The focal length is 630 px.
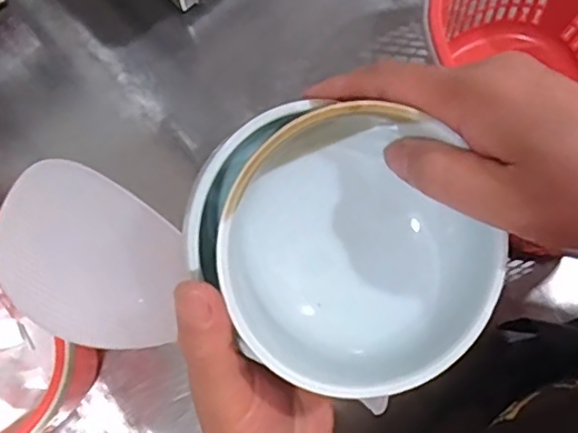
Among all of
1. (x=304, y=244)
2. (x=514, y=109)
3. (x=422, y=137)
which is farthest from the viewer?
(x=304, y=244)

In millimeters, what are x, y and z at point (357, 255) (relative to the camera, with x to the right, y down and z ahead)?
(30, 17, 276)

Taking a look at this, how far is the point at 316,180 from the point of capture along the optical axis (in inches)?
10.65

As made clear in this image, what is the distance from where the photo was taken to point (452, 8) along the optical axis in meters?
0.52

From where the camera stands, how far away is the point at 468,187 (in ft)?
0.74

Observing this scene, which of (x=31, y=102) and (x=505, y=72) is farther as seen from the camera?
(x=31, y=102)

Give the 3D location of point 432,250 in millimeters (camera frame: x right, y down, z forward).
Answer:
(64, 15, 275)

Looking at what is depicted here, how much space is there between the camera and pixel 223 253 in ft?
0.76

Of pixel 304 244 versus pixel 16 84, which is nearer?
pixel 304 244

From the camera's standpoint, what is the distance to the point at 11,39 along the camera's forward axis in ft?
1.92

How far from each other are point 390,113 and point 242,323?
0.10m

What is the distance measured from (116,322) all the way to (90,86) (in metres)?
0.39

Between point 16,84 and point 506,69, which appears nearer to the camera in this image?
point 506,69

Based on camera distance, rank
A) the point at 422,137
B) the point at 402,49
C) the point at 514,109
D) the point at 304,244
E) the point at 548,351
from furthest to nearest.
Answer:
the point at 402,49 > the point at 548,351 > the point at 304,244 > the point at 422,137 > the point at 514,109

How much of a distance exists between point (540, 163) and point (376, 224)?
0.08 metres

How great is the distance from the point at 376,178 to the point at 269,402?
106mm

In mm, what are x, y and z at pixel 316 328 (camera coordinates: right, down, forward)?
(12, 48, 270)

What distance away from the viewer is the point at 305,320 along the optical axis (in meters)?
0.27

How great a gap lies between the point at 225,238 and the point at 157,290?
63mm

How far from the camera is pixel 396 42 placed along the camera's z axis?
22.43 inches

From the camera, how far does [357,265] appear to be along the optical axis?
0.28 metres

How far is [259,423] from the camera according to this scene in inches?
10.16

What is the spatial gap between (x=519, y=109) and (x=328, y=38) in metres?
0.40
